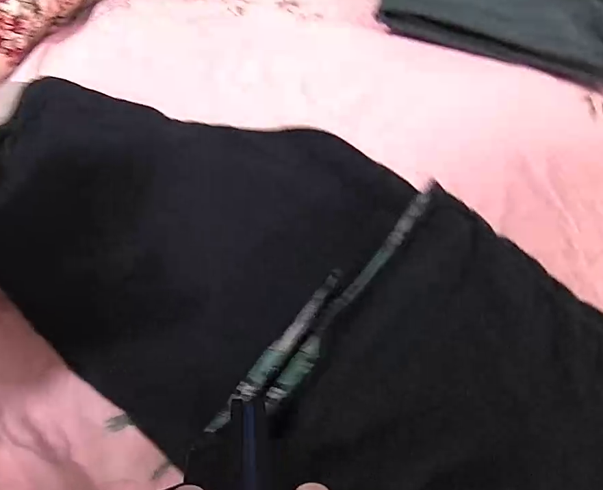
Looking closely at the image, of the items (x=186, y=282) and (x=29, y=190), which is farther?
(x=29, y=190)

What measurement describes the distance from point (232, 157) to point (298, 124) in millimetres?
68

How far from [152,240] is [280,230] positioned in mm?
65

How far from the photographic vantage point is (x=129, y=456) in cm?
15.0

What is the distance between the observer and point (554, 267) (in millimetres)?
206

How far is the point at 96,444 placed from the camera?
0.15 metres

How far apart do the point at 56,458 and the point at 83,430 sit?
20 mm

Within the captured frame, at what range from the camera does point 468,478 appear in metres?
0.13

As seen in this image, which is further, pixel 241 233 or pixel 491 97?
pixel 491 97

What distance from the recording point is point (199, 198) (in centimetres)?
21.5

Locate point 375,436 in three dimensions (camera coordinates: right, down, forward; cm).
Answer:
(2.8, 6.7, 13.7)

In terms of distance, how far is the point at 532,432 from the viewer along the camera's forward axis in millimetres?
136

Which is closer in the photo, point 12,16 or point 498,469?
point 498,469

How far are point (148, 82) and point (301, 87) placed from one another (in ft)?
0.43

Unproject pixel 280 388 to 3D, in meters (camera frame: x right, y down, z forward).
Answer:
(-0.008, 0.055, 0.155)

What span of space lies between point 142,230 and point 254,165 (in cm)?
6.9

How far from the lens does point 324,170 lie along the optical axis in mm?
217

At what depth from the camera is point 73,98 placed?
249 millimetres

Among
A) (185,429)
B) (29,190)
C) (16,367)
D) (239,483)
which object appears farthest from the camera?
(29,190)

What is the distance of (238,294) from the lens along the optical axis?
18.7cm

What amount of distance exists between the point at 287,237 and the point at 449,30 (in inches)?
10.15

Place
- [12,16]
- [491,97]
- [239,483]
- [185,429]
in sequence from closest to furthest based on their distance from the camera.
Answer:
[239,483]
[185,429]
[491,97]
[12,16]

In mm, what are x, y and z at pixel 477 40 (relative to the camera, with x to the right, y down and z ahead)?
(156, -182, 315)
